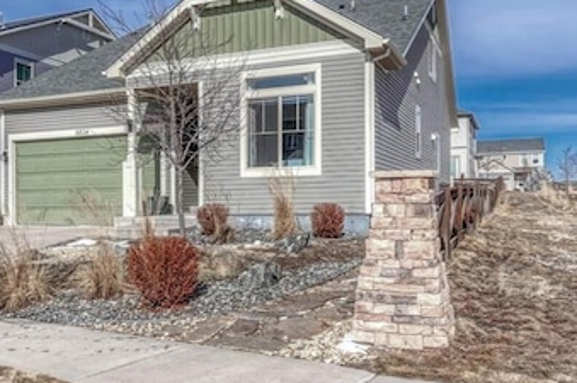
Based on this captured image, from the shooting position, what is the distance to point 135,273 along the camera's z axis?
22.9ft

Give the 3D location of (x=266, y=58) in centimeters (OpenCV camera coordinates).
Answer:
(-46, -275, 1363)

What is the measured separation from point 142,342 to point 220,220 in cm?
599

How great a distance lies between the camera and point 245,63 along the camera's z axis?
13749mm

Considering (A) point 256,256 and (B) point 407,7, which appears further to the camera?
(B) point 407,7

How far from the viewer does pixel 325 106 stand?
43.5 ft

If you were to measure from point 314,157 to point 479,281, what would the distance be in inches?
215

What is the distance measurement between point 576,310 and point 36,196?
13.5m

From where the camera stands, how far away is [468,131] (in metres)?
46.8

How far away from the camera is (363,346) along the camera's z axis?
5.69m

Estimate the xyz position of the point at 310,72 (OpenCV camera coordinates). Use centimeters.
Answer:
(44, -240, 1337)

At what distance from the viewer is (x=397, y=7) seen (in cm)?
1629

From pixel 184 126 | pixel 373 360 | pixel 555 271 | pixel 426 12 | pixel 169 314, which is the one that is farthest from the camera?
pixel 426 12

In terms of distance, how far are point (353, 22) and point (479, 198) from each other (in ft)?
16.7

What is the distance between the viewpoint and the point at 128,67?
14.4 meters

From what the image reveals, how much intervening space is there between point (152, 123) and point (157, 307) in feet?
28.0

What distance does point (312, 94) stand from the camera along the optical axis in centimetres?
1339

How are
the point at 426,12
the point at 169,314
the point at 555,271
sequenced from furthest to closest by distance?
the point at 426,12, the point at 555,271, the point at 169,314

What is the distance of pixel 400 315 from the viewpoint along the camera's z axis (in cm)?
568

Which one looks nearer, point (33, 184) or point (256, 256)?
point (256, 256)

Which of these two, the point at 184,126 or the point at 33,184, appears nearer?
the point at 184,126

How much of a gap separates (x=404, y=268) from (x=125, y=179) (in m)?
10.4

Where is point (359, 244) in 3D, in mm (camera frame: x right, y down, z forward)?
(1158, 856, 11430)
